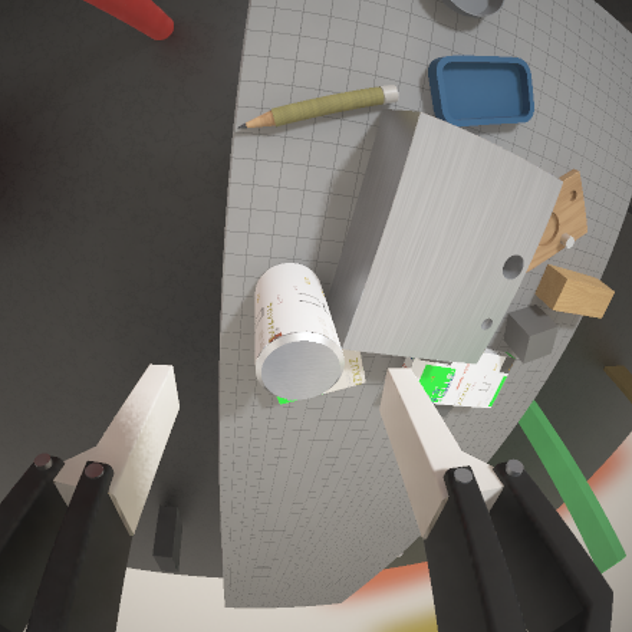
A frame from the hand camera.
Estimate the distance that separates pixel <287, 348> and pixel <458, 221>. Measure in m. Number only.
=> 0.16
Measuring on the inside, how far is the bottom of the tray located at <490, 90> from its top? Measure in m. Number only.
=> 0.01
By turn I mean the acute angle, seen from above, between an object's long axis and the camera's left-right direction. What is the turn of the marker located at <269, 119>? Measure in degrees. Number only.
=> 12
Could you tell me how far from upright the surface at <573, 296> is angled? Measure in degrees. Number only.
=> 90
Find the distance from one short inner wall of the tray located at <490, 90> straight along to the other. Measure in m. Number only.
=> 0.10
